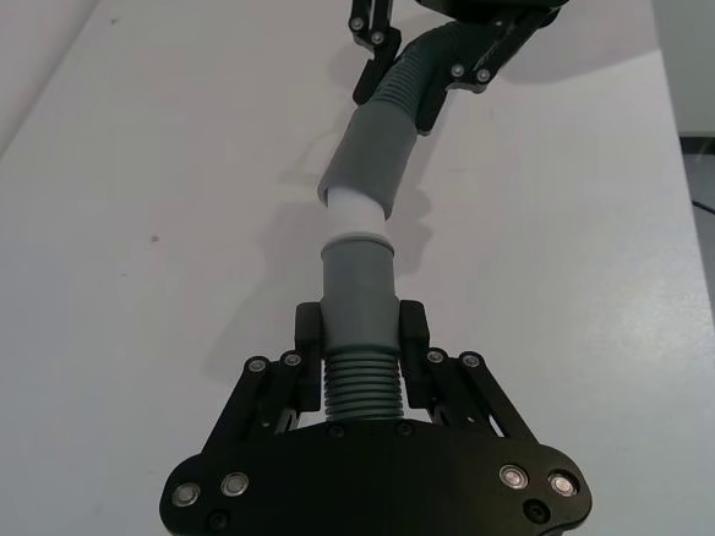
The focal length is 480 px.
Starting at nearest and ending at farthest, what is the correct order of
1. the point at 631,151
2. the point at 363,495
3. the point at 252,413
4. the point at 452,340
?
1. the point at 363,495
2. the point at 252,413
3. the point at 452,340
4. the point at 631,151

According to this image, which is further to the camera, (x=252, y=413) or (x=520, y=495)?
(x=252, y=413)

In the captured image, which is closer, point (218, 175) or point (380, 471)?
point (380, 471)

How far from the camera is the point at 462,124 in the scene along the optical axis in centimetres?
36.5

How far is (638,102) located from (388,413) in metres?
0.348

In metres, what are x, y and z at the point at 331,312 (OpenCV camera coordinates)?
(-0.009, 0.016, 0.172)

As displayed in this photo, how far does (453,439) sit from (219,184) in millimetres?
284

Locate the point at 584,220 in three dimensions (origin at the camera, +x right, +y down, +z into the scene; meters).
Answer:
(0.145, -0.030, 0.311)

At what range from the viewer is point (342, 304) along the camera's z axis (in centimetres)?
17.1

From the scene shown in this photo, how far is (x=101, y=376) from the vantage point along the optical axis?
0.917ft

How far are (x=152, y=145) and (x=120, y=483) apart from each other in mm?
252

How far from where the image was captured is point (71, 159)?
1.221 ft

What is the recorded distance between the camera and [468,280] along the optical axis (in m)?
0.286

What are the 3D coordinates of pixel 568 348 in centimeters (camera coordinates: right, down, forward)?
(11.3, 4.3, 26.1)

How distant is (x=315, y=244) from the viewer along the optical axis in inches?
12.67

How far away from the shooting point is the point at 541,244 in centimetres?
30.0

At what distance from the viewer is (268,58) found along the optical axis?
43.7cm

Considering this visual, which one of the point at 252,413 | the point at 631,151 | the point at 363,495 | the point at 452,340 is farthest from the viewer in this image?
the point at 631,151

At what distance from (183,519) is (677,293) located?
0.289 m

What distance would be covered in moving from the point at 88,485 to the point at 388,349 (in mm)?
193

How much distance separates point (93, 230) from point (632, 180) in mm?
376

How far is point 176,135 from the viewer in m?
0.384
